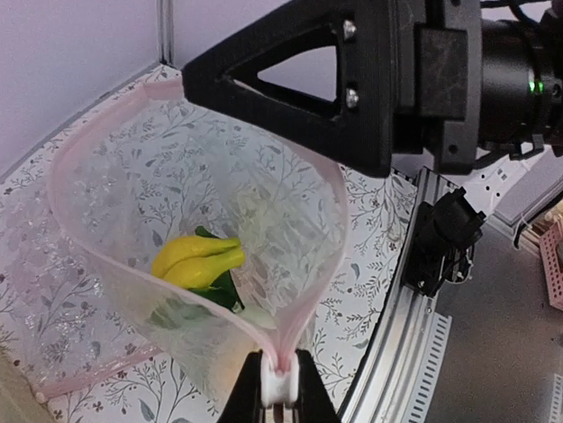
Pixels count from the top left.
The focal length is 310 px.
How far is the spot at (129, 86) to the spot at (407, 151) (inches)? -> distance from the spot at (129, 86) to the spot at (407, 151) is roughly 28.5 inches
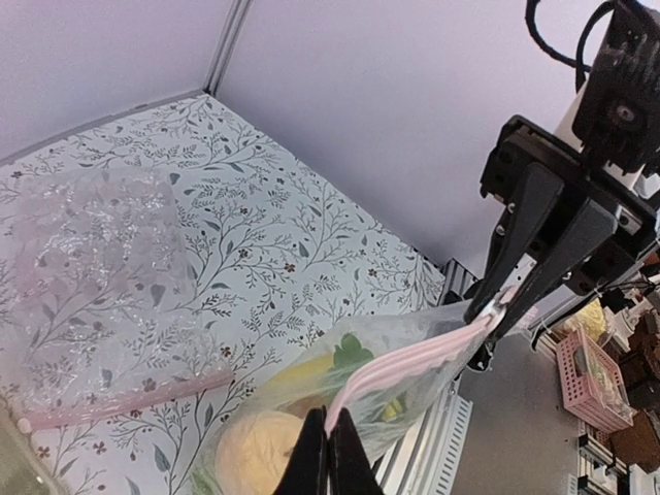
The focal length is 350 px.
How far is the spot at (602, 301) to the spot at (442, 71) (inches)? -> distance from the spot at (602, 301) to the spot at (442, 71) is roughly 42.9 inches
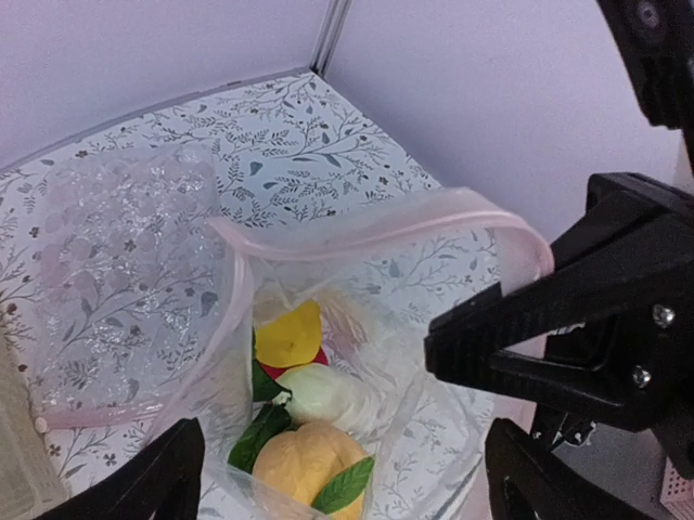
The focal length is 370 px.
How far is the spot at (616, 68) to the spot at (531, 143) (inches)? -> distance from the spot at (616, 68) to the spot at (531, 143) is roughly 7.6 inches
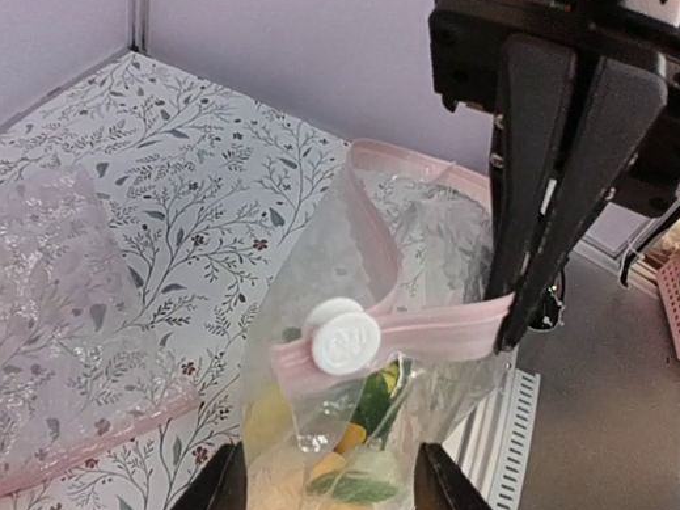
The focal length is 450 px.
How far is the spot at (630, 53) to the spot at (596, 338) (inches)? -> distance from the spot at (630, 53) to the spot at (596, 338) is roughly 23.6 inches
